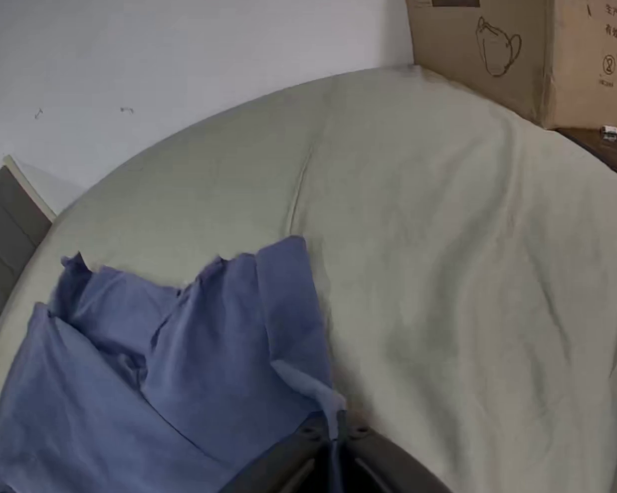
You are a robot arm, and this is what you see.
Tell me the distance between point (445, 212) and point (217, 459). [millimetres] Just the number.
262
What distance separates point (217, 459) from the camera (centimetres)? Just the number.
12.9
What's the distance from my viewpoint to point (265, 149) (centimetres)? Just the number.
45.0
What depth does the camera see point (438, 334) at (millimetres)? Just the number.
160
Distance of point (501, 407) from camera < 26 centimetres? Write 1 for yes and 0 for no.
1
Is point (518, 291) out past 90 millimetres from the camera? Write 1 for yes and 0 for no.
1
